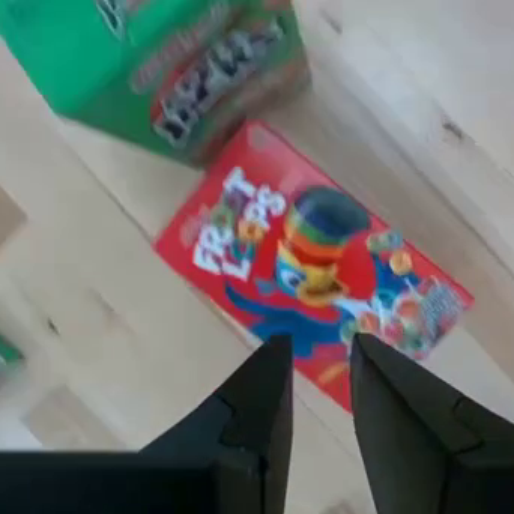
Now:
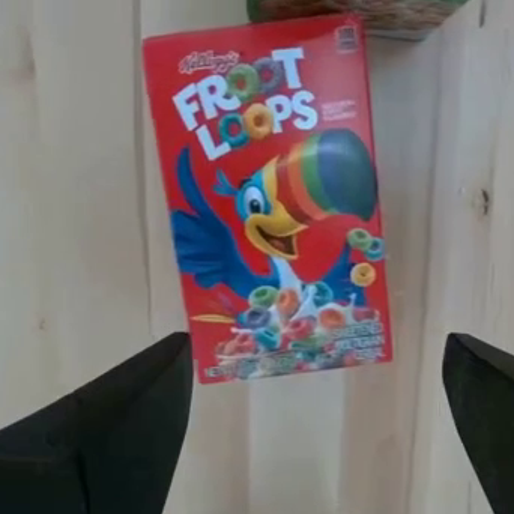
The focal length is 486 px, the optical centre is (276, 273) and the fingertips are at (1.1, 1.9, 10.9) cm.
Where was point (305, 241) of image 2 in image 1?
[345, 274]
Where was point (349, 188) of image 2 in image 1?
[340, 219]
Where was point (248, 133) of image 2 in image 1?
[251, 243]
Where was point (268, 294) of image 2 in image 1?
[351, 327]
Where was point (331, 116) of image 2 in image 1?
[290, 188]
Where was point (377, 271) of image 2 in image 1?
[409, 251]
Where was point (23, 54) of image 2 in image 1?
[104, 308]
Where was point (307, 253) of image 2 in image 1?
[352, 281]
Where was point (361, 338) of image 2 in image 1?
[438, 303]
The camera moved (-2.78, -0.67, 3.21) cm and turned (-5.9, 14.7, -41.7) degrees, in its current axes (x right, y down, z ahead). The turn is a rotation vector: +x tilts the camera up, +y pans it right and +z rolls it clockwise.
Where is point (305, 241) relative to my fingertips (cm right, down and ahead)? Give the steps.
In image 1: (345, 274)
Lens distortion: small
With the camera's turn undone = (345, 274) rotated by (5.9, -14.7, 41.7) degrees = (230, 230)
Parallax in x = 230 − 305 = -75 px
Pixels from centre = 230 − 276 = -46 px
Depth = (focal length × move right − pixels from centre × move ahead) / parallax = (486 × (-2.78) − (-46) × 3.21) / (-75) = (-1351.08 − (-147.66)) / (-75) = -1203.42 / (-75) = 16.0 cm
Right of the camera = (x − centre x) × depth / focal length = (305 − 276) × 16.0 / 486 = 1.0 cm
Down from the camera = (y − centre y) × depth / focal length = (241 − 273) × 16.0 / 486 = -1.1 cm
From the fingertips = (right, down, depth) − fingertips = (1.0, -1.1, 16.0) − (1.1, 1.9, 10.9) = (-0.1, -3.0, 5.1) cm
Between the fingers? no
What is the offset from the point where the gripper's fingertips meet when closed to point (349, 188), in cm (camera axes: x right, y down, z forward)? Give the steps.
In image 1: (340, 219)
Lens distortion: small
With the camera's turn undone = (340, 219) rotated by (5.9, -14.7, 41.7) degrees = (263, 186)
Parallax in x = 263 − 349 = -86 px
Pixels from centre = 263 − 276 = -13 px
Depth = (focal length × move right − pixels from centre × move ahead) / parallax = (486 × (-2.78) − (-13) × 3.21) / (-86) = (-1351.08 − (-41.73)) / (-86) = -1309.35 / (-86) = 15.2 cm
Right of the camera = (x − centre x) × depth / focal length = (349 − 276) × 15.2 / 486 = 2.3 cm
Down from the camera = (y − centre y) × depth / focal length = (188 − 273) × 15.2 / 486 = -2.7 cm
From the fingertips = (right, down, depth) − fingertips = (2.3, -2.7, 15.2) − (1.1, 1.9, 10.9) = (1.2, -4.6, 4.3) cm
Between the fingers? no
